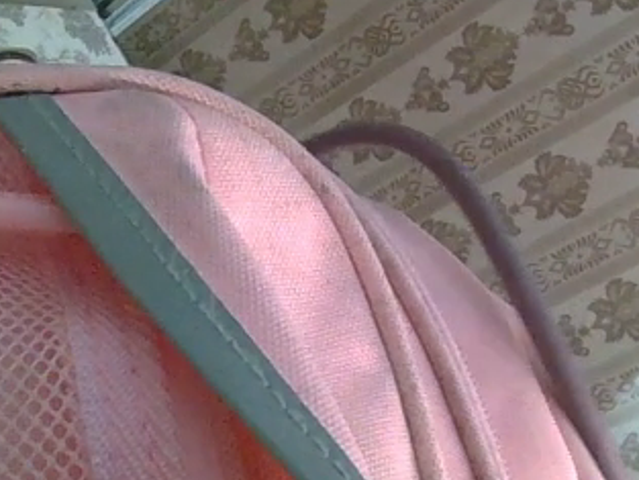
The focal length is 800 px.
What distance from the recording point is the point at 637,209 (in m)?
0.739

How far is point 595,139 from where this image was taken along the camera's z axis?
0.740m

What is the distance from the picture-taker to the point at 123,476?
0.115m

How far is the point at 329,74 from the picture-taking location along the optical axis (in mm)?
818

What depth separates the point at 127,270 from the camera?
0.335 feet

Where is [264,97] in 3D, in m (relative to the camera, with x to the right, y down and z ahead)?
(-0.056, -0.149, 0.848)

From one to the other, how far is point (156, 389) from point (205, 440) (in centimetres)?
1.1

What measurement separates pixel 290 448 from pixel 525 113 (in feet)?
2.337

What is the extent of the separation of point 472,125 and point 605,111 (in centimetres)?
12.6

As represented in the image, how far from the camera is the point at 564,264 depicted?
2.538 ft

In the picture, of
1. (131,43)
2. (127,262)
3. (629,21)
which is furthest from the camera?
(131,43)

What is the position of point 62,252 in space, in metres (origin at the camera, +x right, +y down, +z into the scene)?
(-0.039, 0.002, 0.124)

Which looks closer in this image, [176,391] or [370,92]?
[176,391]

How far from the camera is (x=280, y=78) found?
83.8 cm

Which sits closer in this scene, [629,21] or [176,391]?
[176,391]

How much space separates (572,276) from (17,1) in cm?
57.1

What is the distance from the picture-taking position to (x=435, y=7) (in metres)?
0.767

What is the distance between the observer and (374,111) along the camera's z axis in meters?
0.808

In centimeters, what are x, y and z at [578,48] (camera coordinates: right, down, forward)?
(24.0, -17.7, 72.8)

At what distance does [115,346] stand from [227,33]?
0.765 m

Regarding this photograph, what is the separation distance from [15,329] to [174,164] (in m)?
0.034

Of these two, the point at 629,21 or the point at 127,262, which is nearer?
the point at 127,262

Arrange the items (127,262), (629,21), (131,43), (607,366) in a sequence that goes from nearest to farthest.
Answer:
(127,262)
(629,21)
(607,366)
(131,43)
